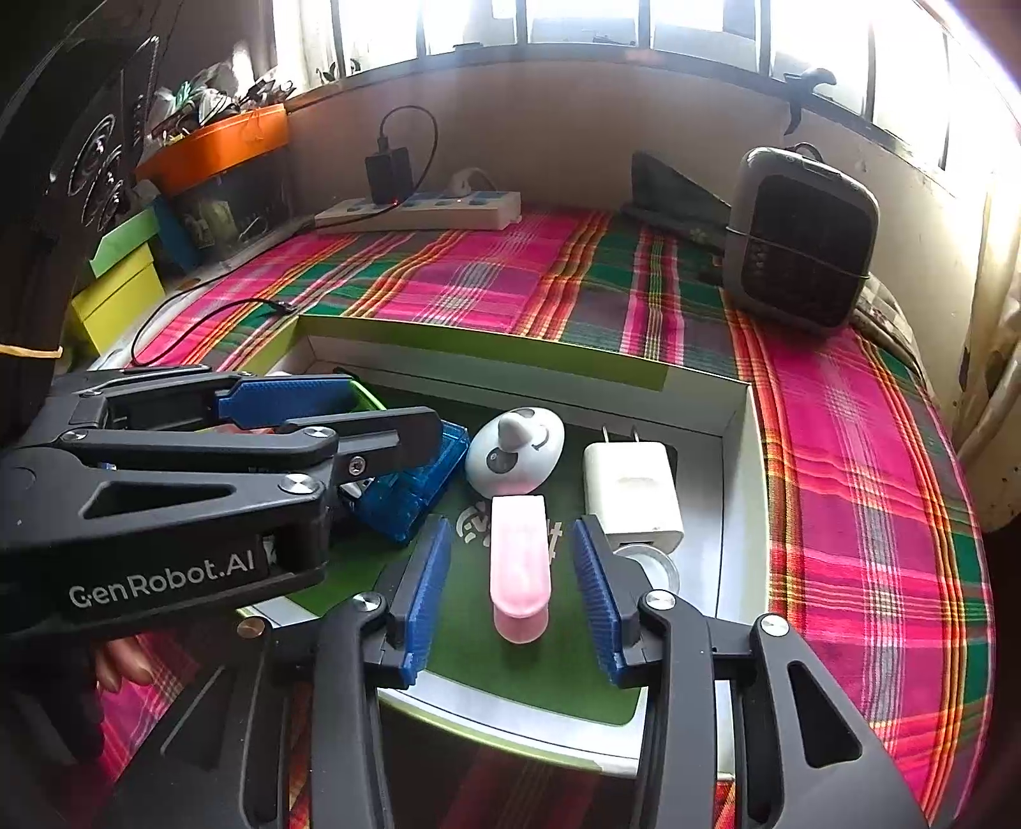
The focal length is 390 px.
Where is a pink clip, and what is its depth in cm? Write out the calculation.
Pixel: (521, 568)
Opposite edges: (490, 569), (549, 569)
Span in the image = 549 - 490 = 59 px
True span ~ 1.7 cm
Depth = focal length * true span / span in the image = 390 * 1.7 / 59 = 11.2 cm
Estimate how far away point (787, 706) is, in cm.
4.2
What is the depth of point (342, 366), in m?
0.216
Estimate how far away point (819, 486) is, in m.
0.148
